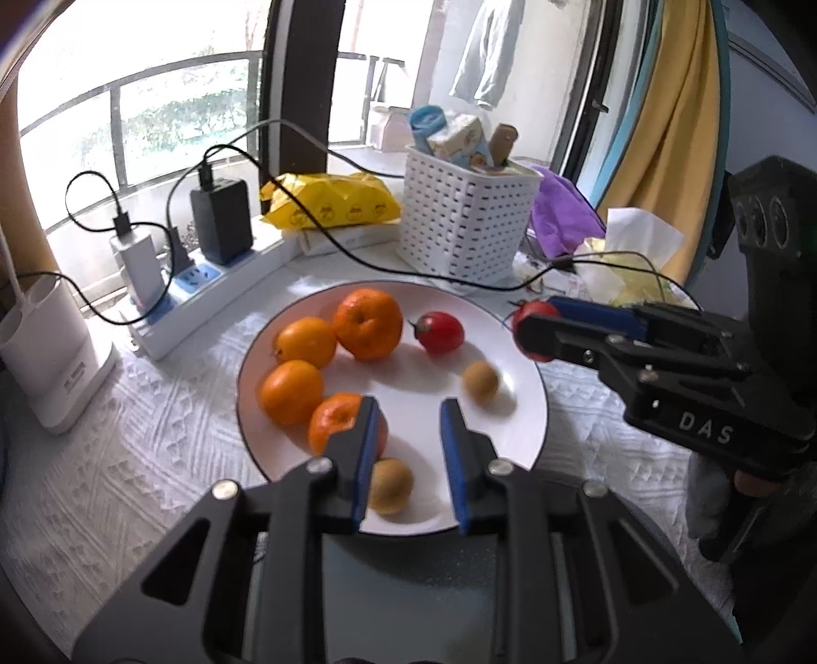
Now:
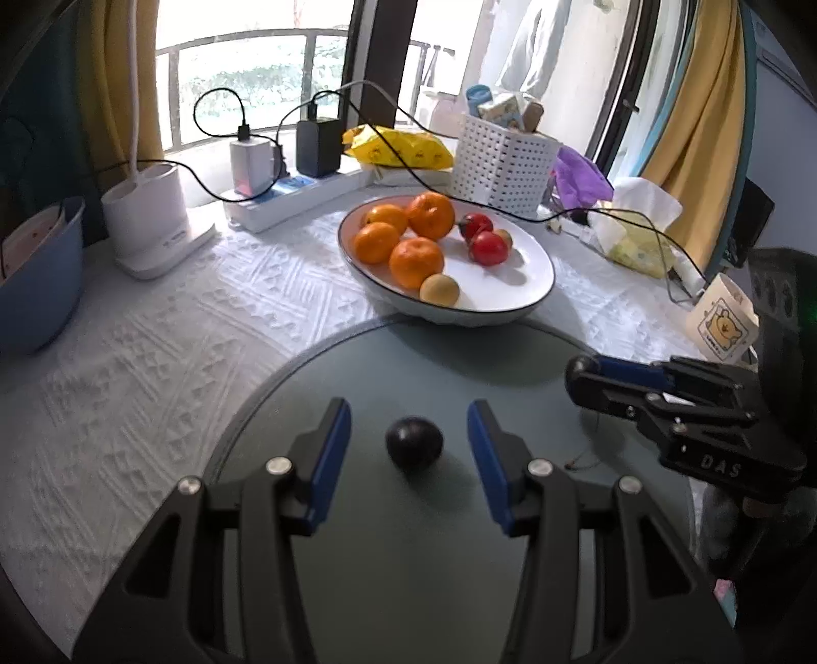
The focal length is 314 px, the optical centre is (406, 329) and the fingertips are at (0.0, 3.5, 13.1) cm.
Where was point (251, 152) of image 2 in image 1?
[129, 258]
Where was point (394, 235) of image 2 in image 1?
[315, 381]
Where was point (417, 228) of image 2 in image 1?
[350, 348]
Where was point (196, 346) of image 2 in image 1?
[116, 546]
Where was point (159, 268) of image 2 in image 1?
[63, 422]
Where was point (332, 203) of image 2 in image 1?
[248, 296]
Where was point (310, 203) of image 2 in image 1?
[219, 304]
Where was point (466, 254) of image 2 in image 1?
[428, 366]
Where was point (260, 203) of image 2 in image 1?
[152, 324]
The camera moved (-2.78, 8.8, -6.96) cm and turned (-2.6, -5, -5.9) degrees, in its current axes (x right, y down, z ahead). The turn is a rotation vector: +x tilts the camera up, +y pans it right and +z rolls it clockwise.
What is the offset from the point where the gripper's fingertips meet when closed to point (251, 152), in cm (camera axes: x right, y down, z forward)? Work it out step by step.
Match in image 1: (129, 258)
Lens distortion: too large to triangulate
Depth by eye: about 23.1 cm
Right of the camera: about -14.4 cm
Down from the camera: about -16.4 cm
Offset = (right, down, depth) - fingertips = (-14.4, -16.4, 23.1) - (0.0, 3.5, 13.1) = (-14.4, -19.9, 10.0) cm
Between the fingers? no
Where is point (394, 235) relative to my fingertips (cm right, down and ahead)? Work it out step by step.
Match in image 1: (315, 381)
Lens distortion: small
With the camera's turn undone = (315, 381) rotated by (2.6, 5, 5.9) degrees = (340, 358)
Disparity in y = 358 - 235 = 123 px
Pixels from centre = 358 - 329 = 29 px
Depth = (focal length * move down - pixels from centre * move ahead) / disparity = (314 * 8.8 - 29 * (-6.96)) / 123 = (2763.2 - (-201.84)) / 123 = 2965.04 / 123 = 24.1 cm
Right of the camera: about -0.9 cm
Down from the camera: about -7.5 cm
Offset = (right, down, depth) - fingertips = (-0.9, -7.5, 24.1) - (0.0, 3.5, 13.1) = (-0.9, -11.0, 11.0) cm
Between the fingers? no
